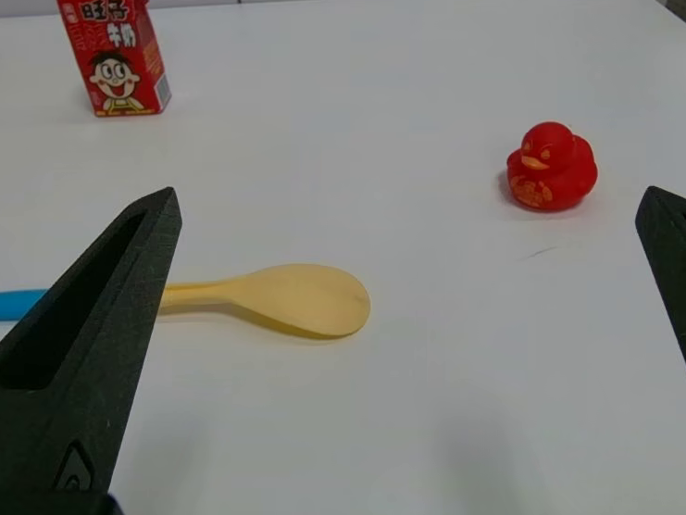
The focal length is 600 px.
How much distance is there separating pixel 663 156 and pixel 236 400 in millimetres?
286

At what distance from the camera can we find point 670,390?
231mm

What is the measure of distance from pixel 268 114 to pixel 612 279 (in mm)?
253

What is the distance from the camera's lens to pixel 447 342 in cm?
25.6

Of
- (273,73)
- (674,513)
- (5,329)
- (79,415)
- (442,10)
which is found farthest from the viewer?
(442,10)

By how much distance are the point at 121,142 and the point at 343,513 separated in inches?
11.66

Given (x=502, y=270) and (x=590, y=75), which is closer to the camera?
(x=502, y=270)

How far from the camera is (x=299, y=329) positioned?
261mm

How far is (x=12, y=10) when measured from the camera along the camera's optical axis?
2.020 feet

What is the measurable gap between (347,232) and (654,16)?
39.9 cm

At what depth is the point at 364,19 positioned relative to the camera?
0.550 meters

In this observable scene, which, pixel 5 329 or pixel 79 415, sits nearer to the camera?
pixel 79 415

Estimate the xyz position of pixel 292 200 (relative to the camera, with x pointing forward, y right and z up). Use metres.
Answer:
(0.340, -0.029, 0.032)

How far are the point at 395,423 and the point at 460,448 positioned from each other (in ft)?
0.083

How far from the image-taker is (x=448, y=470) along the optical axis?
0.698 feet

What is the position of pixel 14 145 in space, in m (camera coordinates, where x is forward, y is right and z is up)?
(0.404, -0.221, 0.075)

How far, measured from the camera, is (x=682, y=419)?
0.221 metres

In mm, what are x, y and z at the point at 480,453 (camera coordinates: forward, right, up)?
(217, 49, -70)

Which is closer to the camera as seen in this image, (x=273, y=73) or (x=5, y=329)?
(x=5, y=329)

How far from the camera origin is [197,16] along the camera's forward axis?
58.1cm

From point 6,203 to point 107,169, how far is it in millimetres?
60

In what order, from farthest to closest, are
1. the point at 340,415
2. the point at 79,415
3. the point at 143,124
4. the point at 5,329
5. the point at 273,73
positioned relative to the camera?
the point at 273,73 → the point at 143,124 → the point at 5,329 → the point at 340,415 → the point at 79,415

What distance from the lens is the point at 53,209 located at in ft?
1.134
